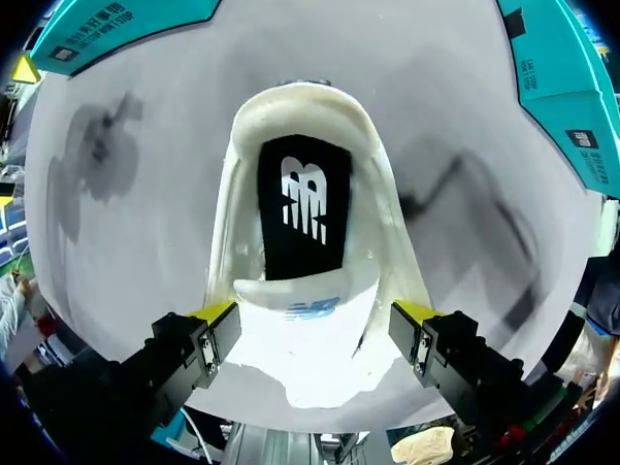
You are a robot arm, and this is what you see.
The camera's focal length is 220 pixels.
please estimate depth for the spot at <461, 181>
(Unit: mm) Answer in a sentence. From the look of it, the spot at <461, 181> is 174 mm from the camera.
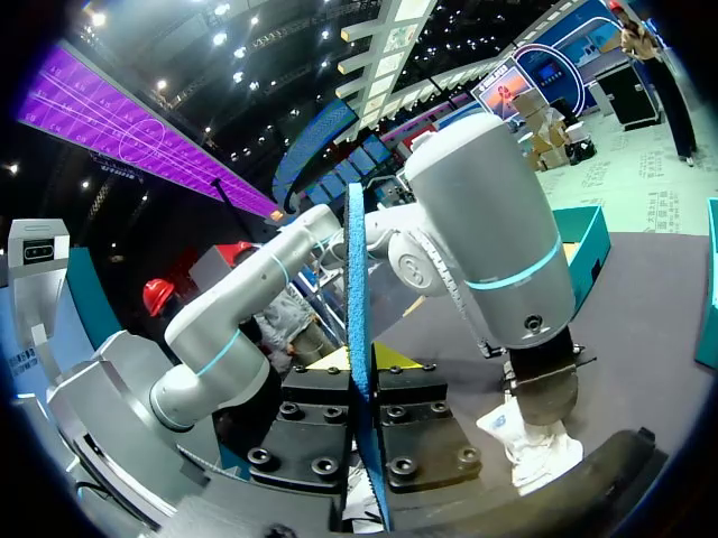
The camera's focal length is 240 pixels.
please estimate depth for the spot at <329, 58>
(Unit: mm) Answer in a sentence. From the look of it, the spot at <329, 58> is 4971 mm from the camera.
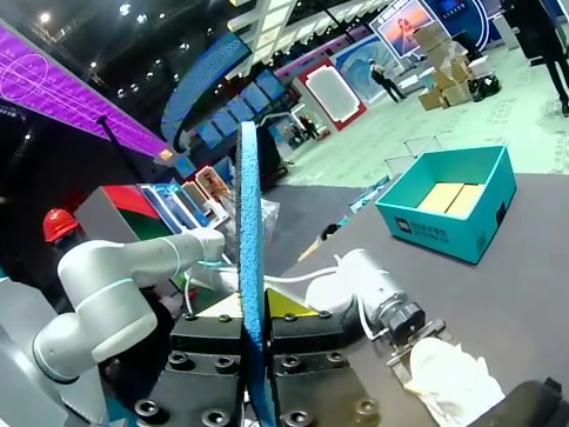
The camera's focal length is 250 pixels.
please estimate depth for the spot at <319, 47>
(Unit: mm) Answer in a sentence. From the look of it, the spot at <319, 47> is 7451 mm from the camera.
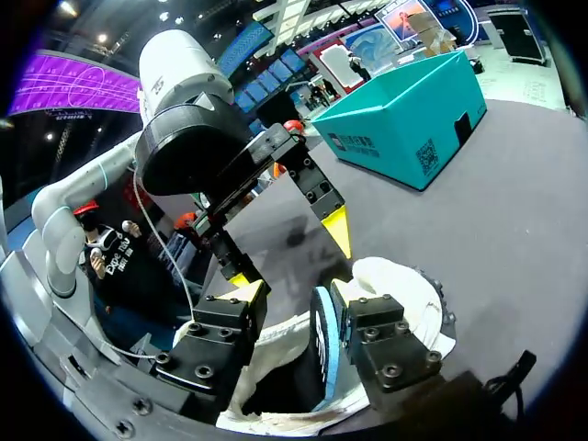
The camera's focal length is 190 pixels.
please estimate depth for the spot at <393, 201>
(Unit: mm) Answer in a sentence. From the look of it, the spot at <393, 201> is 289 mm from the camera.
